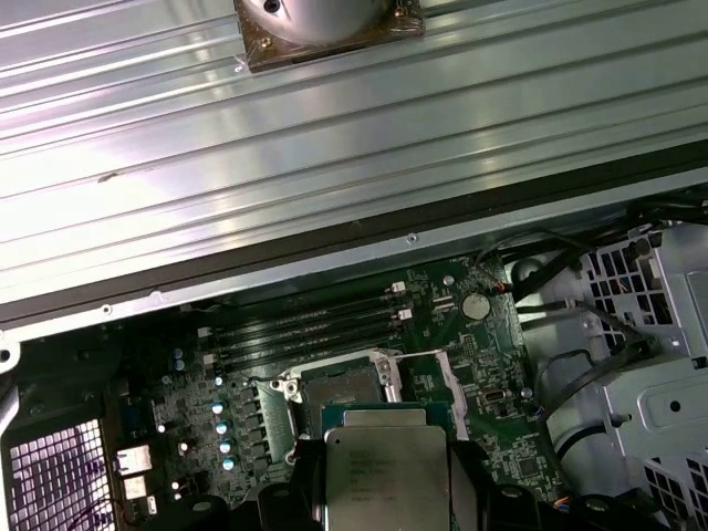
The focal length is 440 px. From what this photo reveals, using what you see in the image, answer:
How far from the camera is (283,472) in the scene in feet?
1.057

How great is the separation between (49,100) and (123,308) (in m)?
0.318

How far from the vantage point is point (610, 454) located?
13.02 inches

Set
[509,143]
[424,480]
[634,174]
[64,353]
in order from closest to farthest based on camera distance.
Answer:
[424,480] → [634,174] → [64,353] → [509,143]

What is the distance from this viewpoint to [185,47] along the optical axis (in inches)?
15.60

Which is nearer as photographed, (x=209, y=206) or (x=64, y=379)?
(x=64, y=379)

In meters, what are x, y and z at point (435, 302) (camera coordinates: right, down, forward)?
(0.062, 0.024, 0.335)

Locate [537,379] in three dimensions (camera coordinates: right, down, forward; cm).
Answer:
(12.5, 7.4, 29.6)

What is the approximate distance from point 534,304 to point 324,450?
0.853ft

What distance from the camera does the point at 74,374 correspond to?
9.78 inches

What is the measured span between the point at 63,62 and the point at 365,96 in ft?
0.918

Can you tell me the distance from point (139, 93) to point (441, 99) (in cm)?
27.1

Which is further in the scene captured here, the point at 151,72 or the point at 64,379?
the point at 151,72

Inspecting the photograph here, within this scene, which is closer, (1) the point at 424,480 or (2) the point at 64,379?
(1) the point at 424,480

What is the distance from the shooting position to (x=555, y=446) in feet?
1.085

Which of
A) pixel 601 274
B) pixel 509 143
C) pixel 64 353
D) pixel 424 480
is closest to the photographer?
pixel 424 480

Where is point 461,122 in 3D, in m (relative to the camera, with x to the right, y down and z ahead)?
(0.094, -0.130, 0.379)

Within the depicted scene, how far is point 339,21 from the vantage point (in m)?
0.363

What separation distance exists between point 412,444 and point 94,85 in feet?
1.388

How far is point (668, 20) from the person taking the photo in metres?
0.379

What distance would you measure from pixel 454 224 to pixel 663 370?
16.1 cm

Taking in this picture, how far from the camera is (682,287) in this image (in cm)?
25.2

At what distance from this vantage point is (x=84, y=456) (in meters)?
0.275
